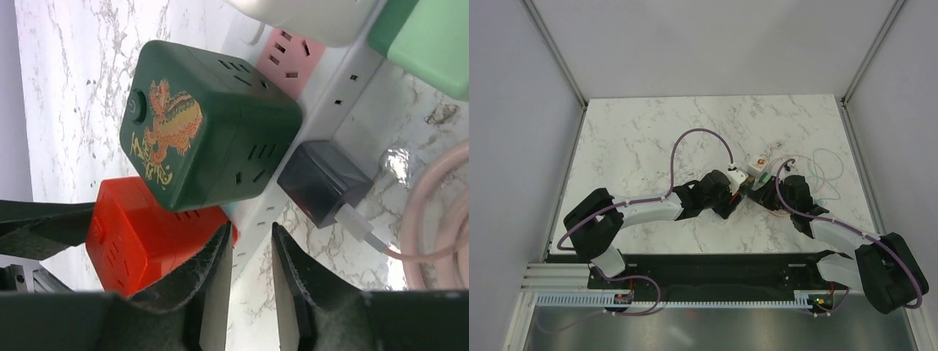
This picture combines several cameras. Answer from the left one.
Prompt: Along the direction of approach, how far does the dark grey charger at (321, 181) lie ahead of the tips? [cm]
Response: 2.0 cm or so.

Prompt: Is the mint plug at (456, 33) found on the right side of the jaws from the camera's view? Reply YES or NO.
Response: YES.

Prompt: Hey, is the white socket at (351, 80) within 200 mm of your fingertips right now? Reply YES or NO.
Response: YES.

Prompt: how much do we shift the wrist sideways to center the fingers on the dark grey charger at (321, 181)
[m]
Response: From here, 0.032 m right.

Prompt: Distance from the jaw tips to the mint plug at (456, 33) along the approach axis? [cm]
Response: I'd say 3.1 cm.

